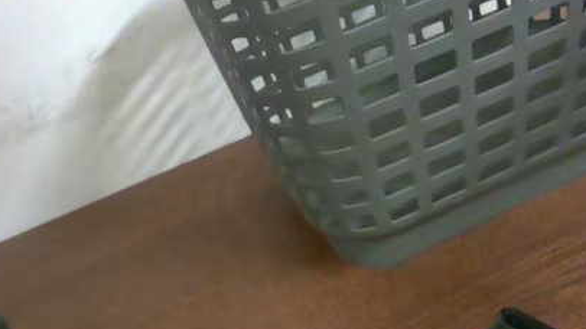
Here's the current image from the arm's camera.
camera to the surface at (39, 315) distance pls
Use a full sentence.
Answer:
From the viewpoint of this photo, the surface at (39, 315) is 42.7 cm away.
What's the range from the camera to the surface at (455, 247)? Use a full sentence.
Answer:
The distance between the camera and the surface at (455, 247) comes out to 34.8 cm.
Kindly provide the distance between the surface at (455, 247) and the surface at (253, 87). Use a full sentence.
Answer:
Measured in 3D, the distance from the surface at (455, 247) to the surface at (253, 87) is 19.2 cm.
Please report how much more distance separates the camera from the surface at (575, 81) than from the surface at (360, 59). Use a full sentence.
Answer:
Seen from the camera, the surface at (575, 81) lies further off than the surface at (360, 59) by about 5.6 cm.
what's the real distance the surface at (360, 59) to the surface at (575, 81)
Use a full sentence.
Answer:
The surface at (360, 59) and the surface at (575, 81) sit about 15.5 cm from each other.
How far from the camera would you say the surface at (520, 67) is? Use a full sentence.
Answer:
The range from the camera to the surface at (520, 67) is 28.7 cm.
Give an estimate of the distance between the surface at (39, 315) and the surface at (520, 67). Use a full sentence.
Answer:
A string stretched from the surface at (39, 315) to the surface at (520, 67) would measure 44.9 cm.
